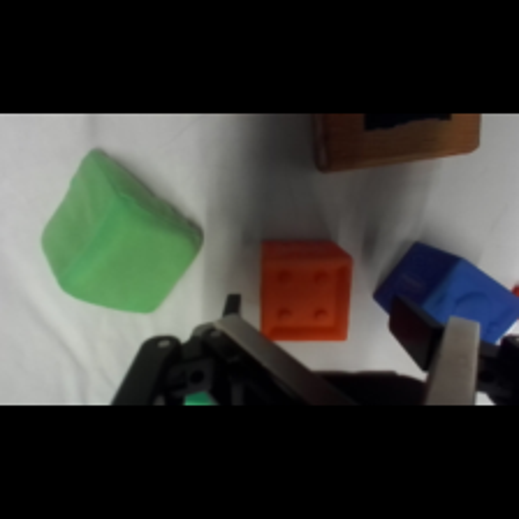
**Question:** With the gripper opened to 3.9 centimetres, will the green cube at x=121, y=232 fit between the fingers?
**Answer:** no

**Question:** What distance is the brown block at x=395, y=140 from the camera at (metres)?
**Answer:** 0.163 metres, roughly.

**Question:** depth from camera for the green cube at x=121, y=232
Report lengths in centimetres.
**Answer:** 16.8 centimetres from the camera.

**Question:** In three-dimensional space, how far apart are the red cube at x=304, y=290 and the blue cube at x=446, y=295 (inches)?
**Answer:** Looks like 3.4 inches.

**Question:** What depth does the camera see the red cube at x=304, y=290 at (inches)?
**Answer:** 6.9 inches, roughly.

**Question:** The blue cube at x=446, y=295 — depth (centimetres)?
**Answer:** Maybe 17.3 centimetres.

